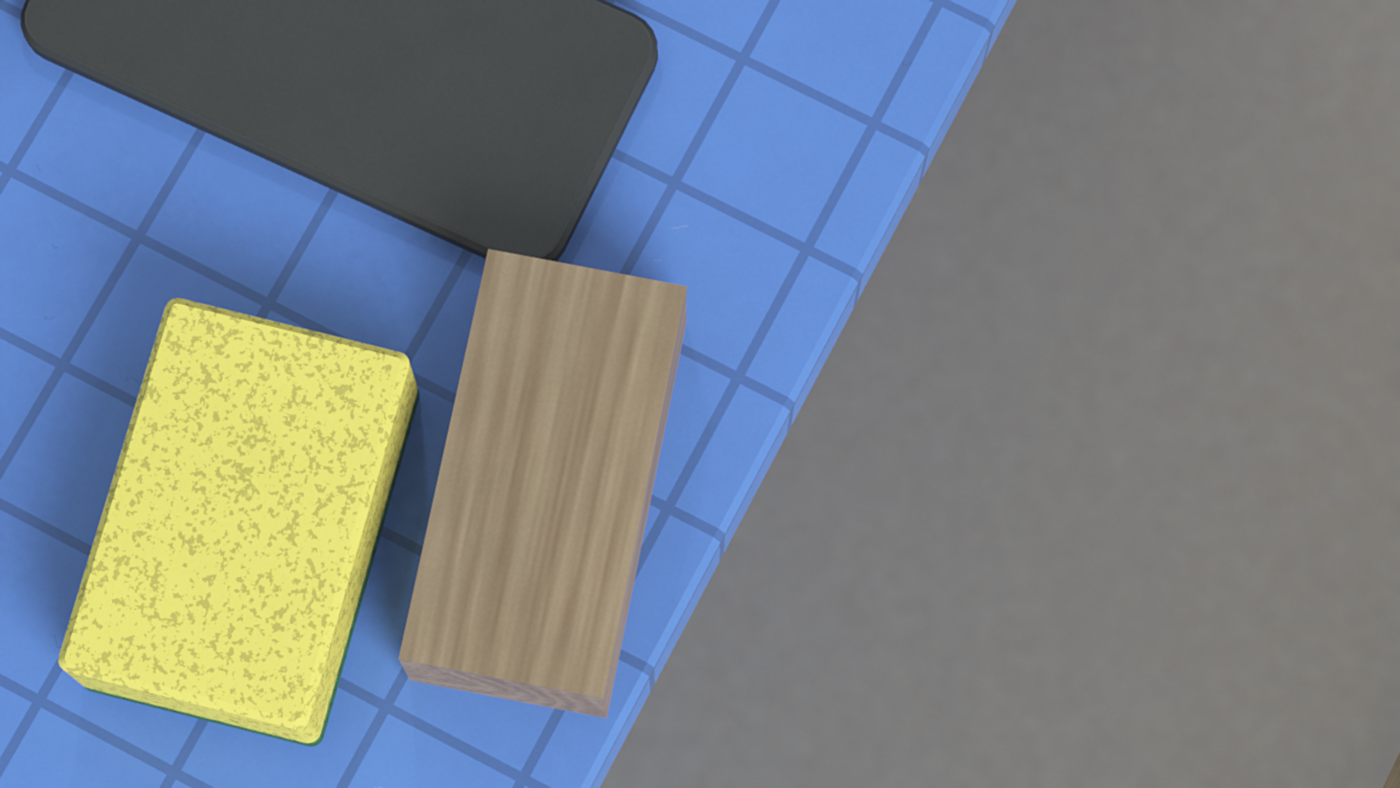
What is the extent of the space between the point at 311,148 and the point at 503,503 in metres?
0.116

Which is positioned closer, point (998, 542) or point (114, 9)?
point (114, 9)

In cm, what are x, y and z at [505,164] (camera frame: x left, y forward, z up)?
(5.1, 81.8, 6.0)

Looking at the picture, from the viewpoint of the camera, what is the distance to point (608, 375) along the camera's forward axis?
0.777 metres

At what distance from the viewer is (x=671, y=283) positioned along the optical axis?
0.783m

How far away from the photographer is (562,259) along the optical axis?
820mm

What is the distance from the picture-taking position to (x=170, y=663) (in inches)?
29.84

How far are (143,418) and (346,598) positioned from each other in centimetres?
6.7

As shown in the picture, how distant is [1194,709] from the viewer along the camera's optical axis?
1708 mm

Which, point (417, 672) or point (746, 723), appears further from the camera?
point (746, 723)

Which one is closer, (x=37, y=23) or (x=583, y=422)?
(x=583, y=422)

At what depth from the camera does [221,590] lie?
0.762 metres

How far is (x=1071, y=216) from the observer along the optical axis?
5.829 feet

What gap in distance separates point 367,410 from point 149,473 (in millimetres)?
56

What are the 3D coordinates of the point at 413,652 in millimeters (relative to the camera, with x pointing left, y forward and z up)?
(70, 760, -63)

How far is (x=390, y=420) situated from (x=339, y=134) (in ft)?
0.291

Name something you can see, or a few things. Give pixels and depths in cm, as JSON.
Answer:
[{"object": "sponge", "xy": [242, 522], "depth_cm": 76.6}]

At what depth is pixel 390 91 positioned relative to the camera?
2.698 ft
